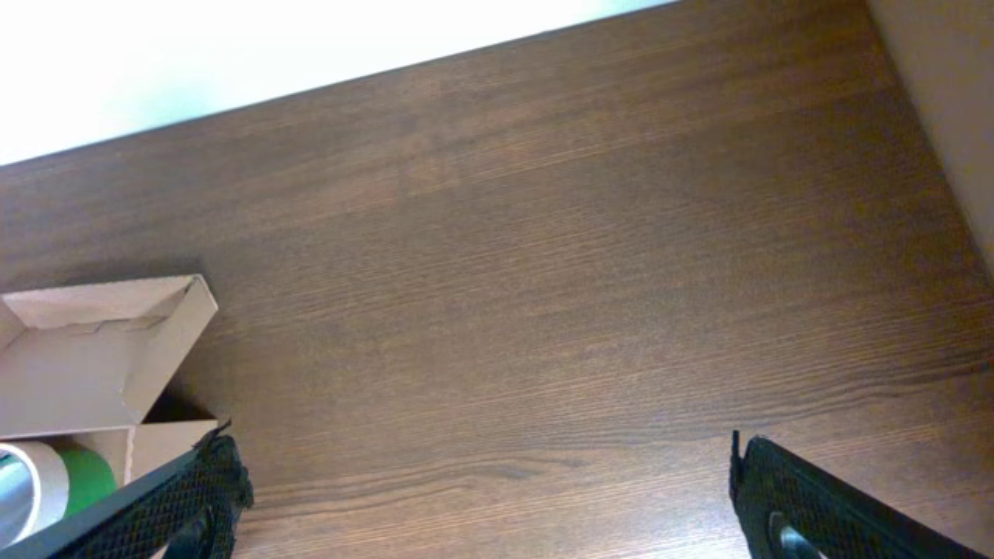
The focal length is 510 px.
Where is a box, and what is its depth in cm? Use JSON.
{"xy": [98, 339], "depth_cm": 46.1}
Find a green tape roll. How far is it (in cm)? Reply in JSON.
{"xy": [90, 475], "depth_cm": 43.4}
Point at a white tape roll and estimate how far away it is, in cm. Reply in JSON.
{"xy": [33, 468], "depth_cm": 39.0}
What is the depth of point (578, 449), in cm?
42.9
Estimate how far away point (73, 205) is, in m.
0.529
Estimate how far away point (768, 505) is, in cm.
8.3
